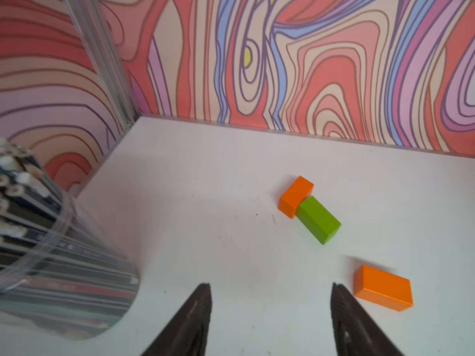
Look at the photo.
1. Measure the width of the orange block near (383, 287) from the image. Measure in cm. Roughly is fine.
roughly 4 cm
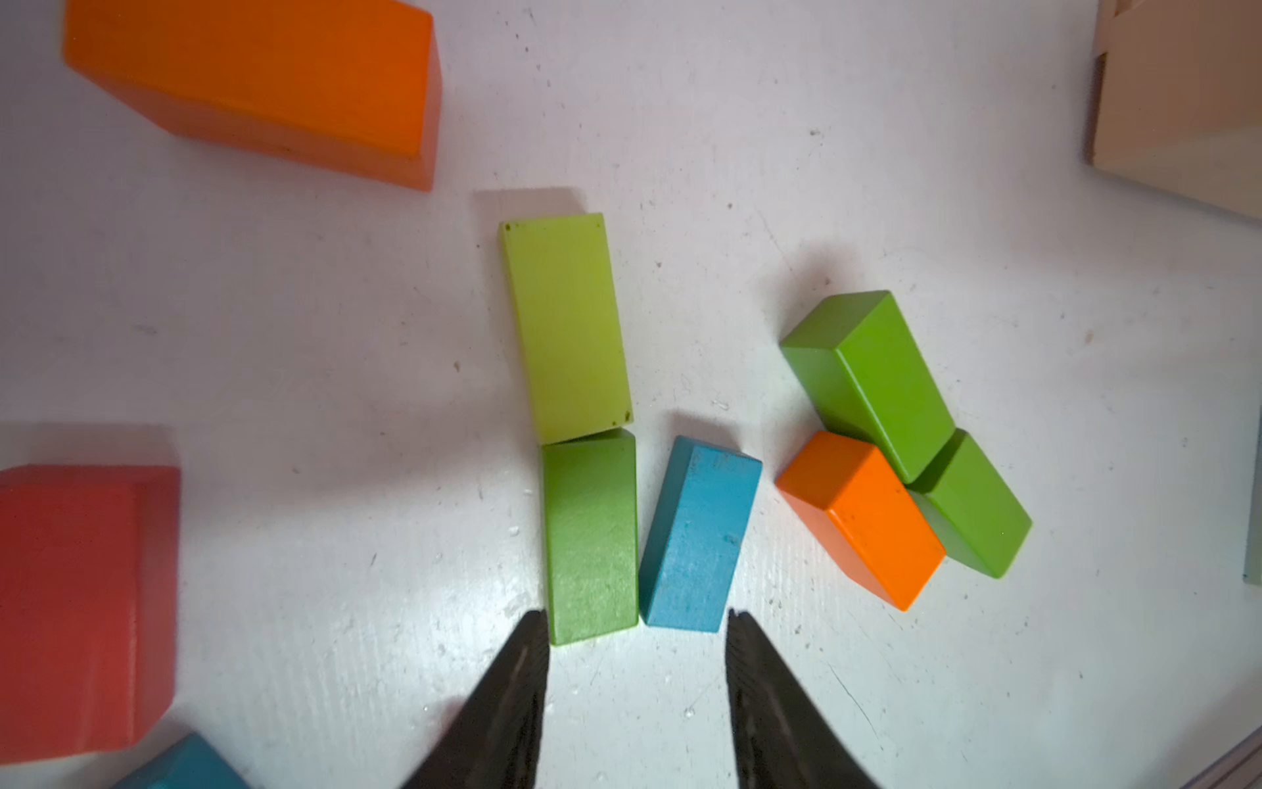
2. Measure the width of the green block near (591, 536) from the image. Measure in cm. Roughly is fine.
roughly 3 cm
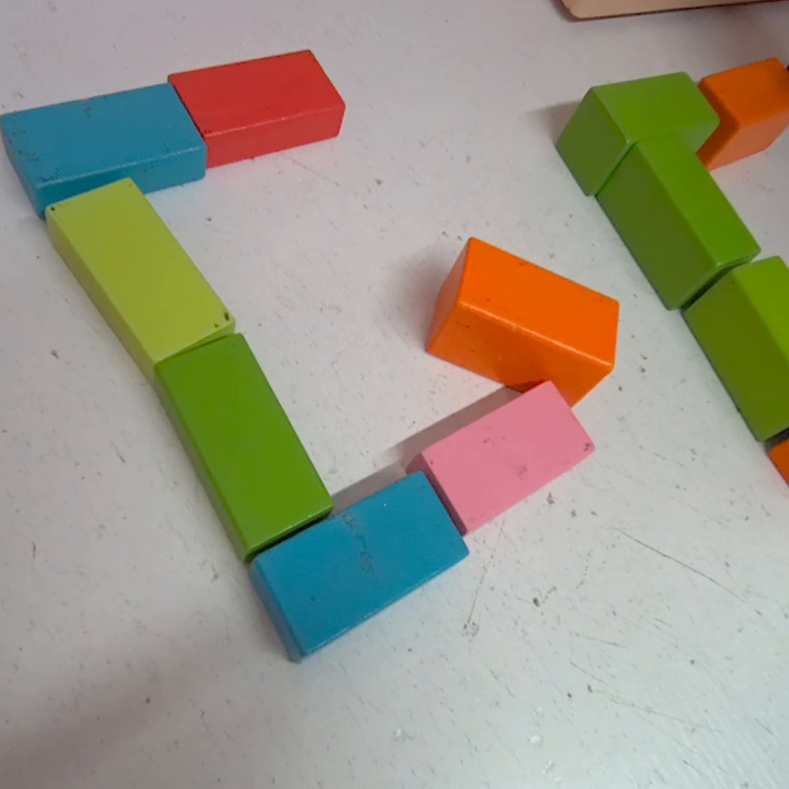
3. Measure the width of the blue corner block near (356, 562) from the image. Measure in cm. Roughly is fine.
roughly 3 cm
